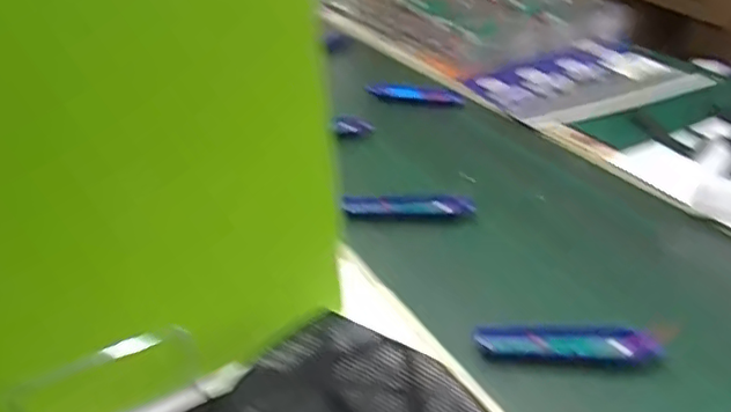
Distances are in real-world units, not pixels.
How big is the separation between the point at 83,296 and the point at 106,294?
2.4 centimetres

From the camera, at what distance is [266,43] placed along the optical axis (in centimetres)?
58.5

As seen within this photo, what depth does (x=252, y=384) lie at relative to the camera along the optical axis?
603 millimetres

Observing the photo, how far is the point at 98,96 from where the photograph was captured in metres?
0.46

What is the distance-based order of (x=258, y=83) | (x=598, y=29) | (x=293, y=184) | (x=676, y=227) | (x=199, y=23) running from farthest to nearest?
1. (x=598, y=29)
2. (x=676, y=227)
3. (x=293, y=184)
4. (x=258, y=83)
5. (x=199, y=23)

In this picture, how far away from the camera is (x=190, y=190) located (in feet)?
2.08

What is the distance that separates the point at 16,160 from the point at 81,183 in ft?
0.25

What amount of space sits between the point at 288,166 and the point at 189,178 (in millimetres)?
122

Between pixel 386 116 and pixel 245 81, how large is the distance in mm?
598

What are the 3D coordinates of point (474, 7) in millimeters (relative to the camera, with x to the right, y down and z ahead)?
(274, -497, 1665)

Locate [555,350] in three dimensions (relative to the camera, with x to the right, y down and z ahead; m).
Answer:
(0.189, 0.143, 0.662)

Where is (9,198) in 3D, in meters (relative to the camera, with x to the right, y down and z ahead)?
(-0.264, -0.006, 0.493)

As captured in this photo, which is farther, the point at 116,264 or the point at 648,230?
the point at 648,230

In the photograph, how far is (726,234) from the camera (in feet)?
2.90

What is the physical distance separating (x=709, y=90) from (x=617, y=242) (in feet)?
1.54

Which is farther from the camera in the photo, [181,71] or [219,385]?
[219,385]

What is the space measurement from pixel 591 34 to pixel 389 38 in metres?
0.44

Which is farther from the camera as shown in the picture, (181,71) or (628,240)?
(628,240)

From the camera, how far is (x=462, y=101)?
119.2cm

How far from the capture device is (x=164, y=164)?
58.6 cm

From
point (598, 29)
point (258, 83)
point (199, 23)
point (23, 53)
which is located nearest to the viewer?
point (23, 53)

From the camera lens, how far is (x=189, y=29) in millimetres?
483

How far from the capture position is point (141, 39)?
1.436 ft
